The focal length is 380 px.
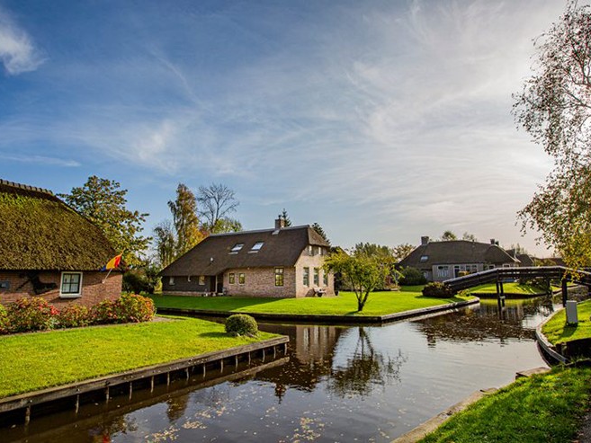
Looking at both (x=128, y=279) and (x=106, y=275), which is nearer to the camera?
(x=106, y=275)

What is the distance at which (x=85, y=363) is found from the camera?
10.2 m

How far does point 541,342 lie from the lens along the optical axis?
13693 mm

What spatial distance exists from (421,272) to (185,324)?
42.9m

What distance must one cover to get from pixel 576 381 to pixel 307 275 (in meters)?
27.2

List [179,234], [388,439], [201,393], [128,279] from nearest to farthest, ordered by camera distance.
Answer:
[388,439] < [201,393] < [128,279] < [179,234]

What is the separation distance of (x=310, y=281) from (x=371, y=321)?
1311 cm

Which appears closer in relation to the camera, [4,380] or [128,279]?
[4,380]

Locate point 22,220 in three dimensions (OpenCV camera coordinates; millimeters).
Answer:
(-11887, -35, 16496)

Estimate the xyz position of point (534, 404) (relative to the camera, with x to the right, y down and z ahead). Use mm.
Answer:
(4221, 3237, 6610)

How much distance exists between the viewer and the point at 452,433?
584cm

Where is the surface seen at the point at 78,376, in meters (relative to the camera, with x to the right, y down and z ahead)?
(-5.29, 3.78, 9.23)

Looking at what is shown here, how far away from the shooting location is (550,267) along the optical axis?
31.6m

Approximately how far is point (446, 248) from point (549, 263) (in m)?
12.9

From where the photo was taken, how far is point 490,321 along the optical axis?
22.2 meters

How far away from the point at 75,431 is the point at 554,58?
1487 centimetres

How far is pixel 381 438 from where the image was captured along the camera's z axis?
704 cm

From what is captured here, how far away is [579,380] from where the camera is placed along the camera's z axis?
7.47m

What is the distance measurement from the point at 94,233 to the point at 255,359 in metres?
11.0

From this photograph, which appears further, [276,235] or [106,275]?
[276,235]

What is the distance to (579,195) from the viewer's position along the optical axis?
945 cm

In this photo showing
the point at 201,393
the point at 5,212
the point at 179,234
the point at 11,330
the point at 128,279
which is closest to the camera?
the point at 201,393

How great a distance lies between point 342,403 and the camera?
899cm
